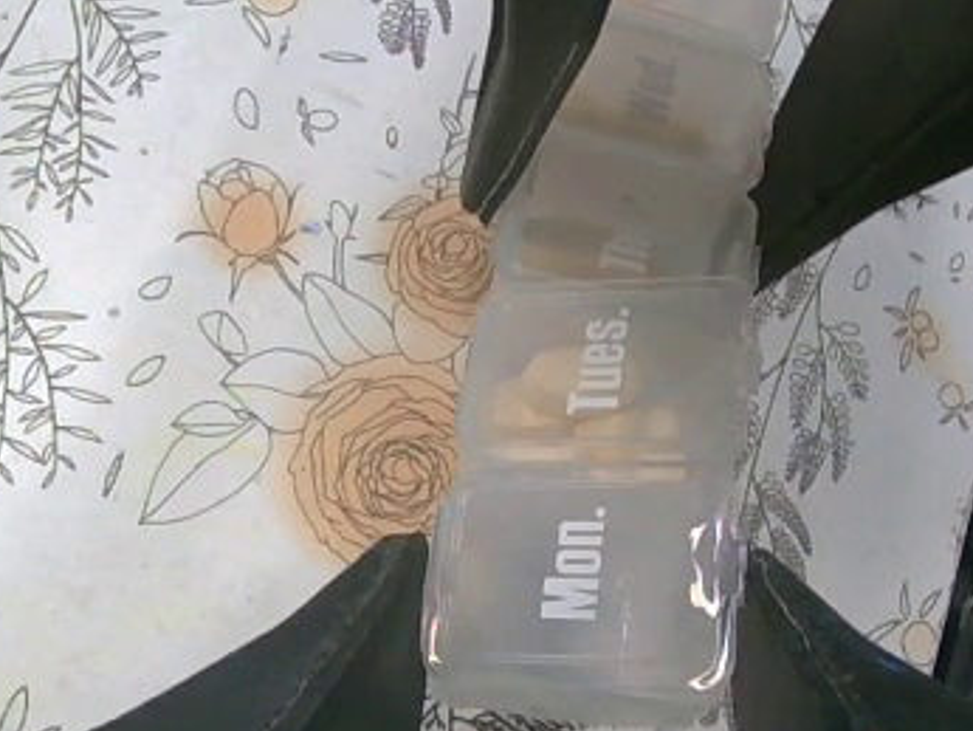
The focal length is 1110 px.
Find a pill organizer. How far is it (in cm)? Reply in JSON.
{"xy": [585, 582], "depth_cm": 13.6}
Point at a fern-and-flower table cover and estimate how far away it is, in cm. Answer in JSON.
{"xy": [100, 269], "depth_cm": 19.3}
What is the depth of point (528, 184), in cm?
17.1
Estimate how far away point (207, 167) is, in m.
0.203
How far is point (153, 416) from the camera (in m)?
0.189
